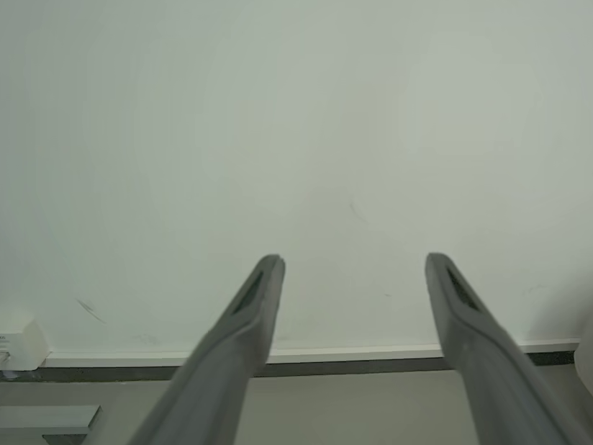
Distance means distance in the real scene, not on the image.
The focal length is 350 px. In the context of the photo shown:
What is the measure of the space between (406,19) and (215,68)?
26.6 centimetres

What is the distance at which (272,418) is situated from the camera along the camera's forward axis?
0.64m

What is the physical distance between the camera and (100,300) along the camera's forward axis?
66.6 cm

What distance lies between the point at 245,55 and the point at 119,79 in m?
0.17

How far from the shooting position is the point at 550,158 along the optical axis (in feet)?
1.70

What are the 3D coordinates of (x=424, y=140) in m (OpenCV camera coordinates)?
(0.195, -0.127, 0.521)

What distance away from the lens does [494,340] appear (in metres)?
0.07

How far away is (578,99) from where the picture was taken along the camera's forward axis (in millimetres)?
480

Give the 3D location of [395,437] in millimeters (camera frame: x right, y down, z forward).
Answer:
(174, 383, 588)

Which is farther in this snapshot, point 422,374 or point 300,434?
point 422,374

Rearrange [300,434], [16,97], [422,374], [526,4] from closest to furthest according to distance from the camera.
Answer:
[526,4]
[16,97]
[300,434]
[422,374]

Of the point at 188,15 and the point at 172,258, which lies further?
the point at 172,258

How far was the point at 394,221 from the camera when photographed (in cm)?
57.7

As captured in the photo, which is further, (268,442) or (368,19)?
(268,442)

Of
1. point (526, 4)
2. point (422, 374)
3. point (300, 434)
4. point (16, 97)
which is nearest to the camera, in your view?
point (526, 4)

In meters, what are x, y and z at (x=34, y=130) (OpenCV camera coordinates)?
(-0.373, -0.131, 0.550)

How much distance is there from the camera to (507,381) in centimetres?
6.0

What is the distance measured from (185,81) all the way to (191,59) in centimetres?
3.0

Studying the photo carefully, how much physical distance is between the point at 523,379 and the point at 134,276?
0.67 m

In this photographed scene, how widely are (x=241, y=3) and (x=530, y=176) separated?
501 millimetres

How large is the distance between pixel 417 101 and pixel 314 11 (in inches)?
7.25

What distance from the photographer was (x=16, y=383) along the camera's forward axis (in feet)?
2.38

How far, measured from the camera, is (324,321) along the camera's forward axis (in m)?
0.67
